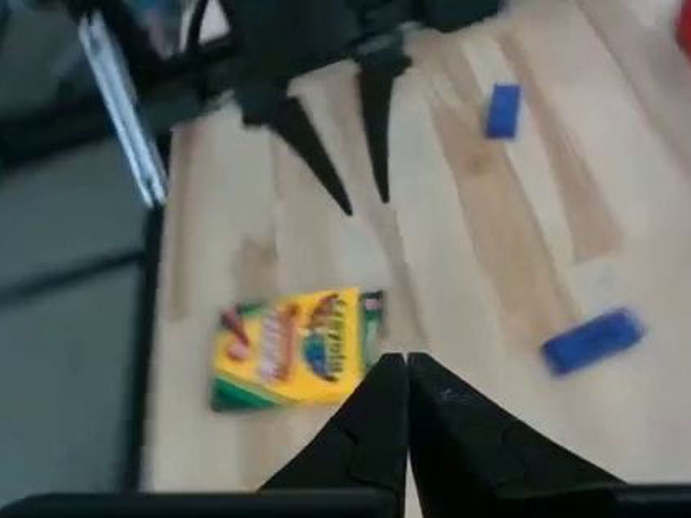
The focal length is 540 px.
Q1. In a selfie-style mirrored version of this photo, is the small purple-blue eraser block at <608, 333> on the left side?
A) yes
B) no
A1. A

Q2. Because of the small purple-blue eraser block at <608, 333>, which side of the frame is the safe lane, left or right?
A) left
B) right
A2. A

